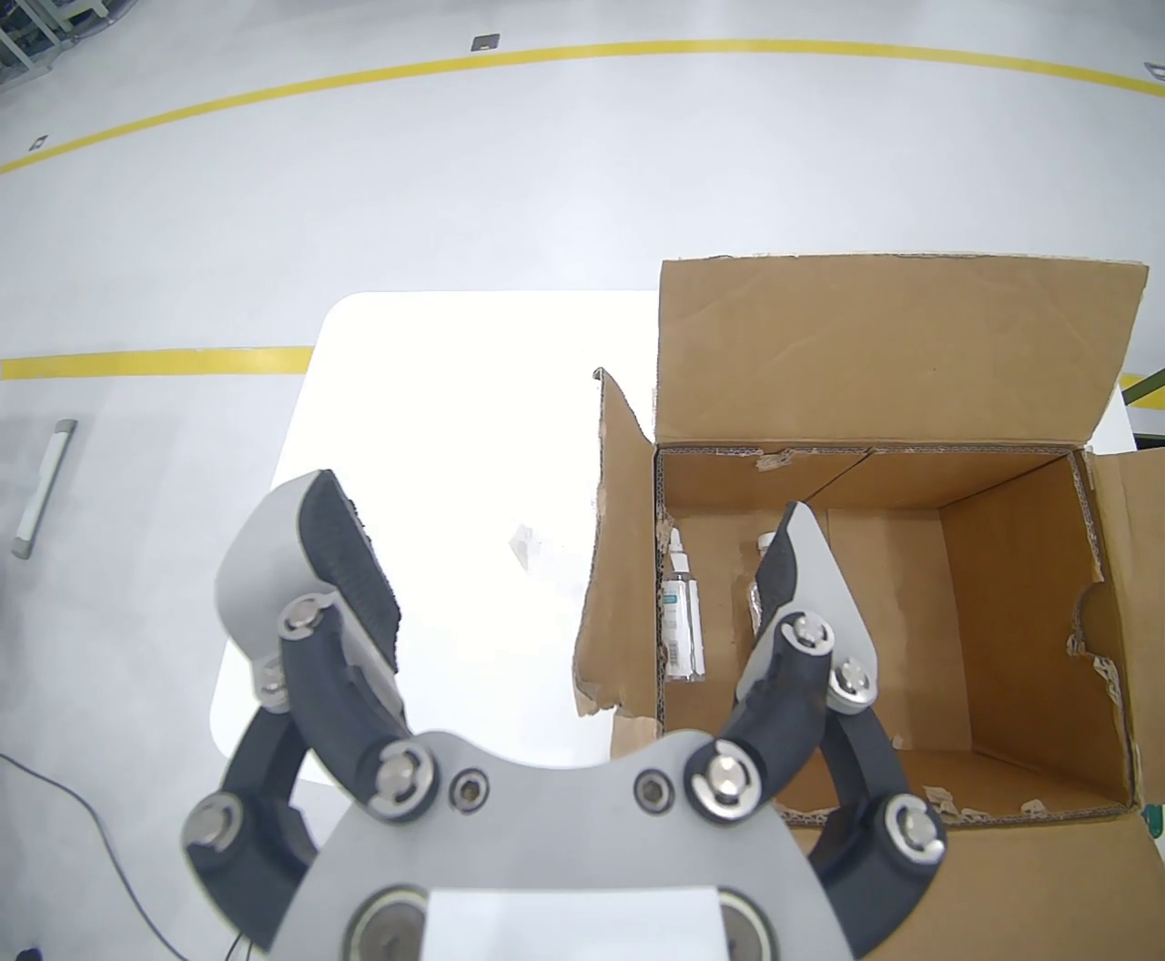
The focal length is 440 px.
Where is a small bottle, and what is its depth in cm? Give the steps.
Location: (682, 619)
Edge pixels: (674, 527), (685, 680)
Span in the image = √((685 - 674)² + (680 - 527)²) = 153 px
Real span ≈ 14.5 cm
Distance from the camera = focal length × real span / span in the image = 440 × 14.5 / 153 = 41.7 cm
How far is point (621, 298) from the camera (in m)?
0.548
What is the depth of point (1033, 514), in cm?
31.5
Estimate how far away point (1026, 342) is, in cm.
25.3
